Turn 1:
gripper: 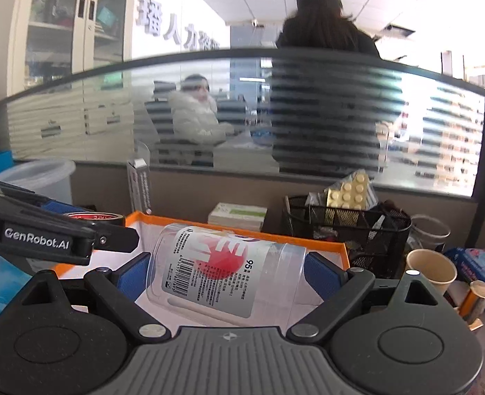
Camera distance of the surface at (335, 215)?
40.2 centimetres
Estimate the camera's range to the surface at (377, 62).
34.6 centimetres
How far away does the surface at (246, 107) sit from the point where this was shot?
42.5 centimetres
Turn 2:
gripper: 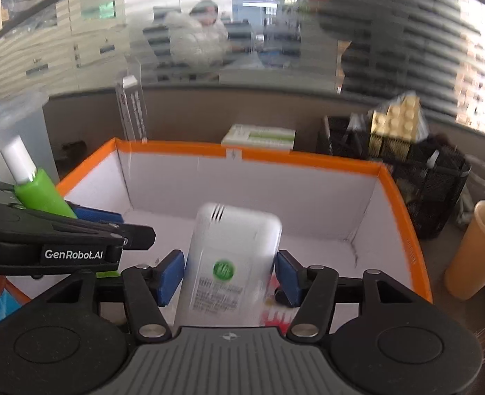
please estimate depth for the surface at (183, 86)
35.7 centimetres
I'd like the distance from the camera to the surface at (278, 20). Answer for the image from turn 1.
388.7 centimetres
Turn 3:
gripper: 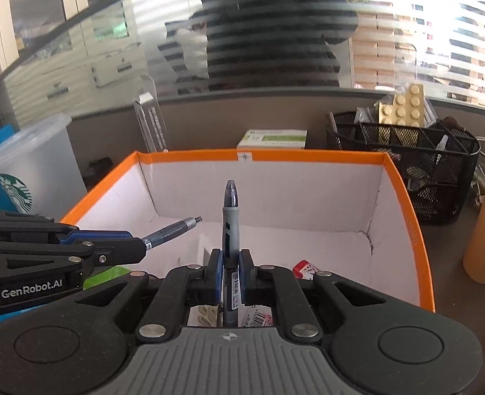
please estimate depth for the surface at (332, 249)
27.0 centimetres
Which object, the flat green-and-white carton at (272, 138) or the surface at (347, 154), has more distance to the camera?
the flat green-and-white carton at (272, 138)
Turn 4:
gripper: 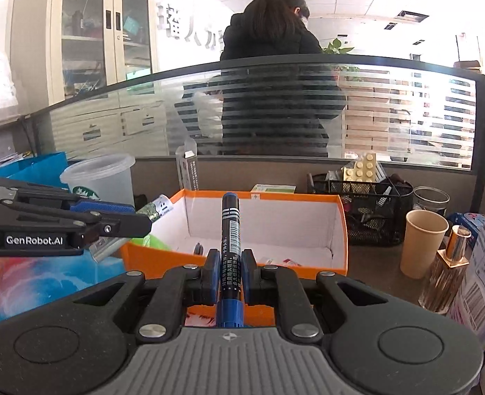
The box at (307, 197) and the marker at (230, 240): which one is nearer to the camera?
the marker
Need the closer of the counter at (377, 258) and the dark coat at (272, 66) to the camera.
the counter
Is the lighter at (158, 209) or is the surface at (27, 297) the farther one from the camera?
the surface at (27, 297)
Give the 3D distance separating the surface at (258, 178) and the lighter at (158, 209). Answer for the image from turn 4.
39.6 centimetres
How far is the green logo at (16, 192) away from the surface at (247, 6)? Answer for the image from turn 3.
41.1 centimetres
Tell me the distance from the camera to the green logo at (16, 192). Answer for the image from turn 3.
25.5 centimetres
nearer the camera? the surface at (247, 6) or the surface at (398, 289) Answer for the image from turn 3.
the surface at (398, 289)
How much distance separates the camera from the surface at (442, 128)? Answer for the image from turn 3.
26.8 centimetres
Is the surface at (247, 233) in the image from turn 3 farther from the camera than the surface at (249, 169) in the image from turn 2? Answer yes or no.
yes
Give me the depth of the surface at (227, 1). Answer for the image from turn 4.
315.9 centimetres
